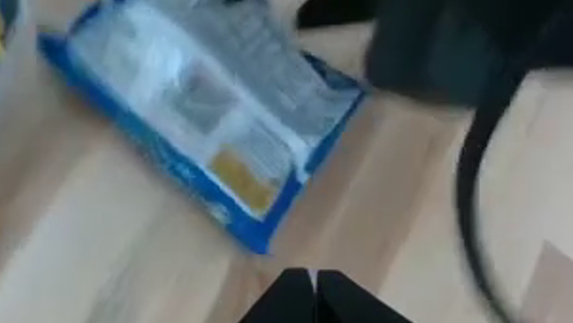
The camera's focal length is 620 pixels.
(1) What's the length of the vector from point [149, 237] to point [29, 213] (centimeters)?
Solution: 6.2 centimeters
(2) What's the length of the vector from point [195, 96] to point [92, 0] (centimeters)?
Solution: 8.0 centimeters
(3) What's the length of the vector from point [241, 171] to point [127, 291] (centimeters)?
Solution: 8.6 centimeters
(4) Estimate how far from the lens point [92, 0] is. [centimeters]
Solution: 33.7 centimeters
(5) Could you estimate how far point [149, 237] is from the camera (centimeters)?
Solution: 32.2 centimeters
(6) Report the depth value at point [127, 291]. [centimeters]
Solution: 31.0 centimeters
